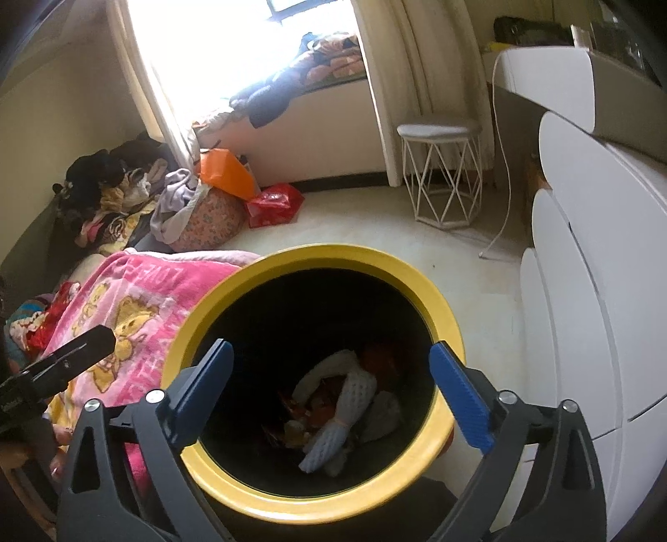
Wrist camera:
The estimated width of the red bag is 37.4 cm.
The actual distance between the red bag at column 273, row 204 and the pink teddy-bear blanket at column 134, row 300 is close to 115.8 cm.
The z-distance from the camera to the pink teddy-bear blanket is 39.7 cm.
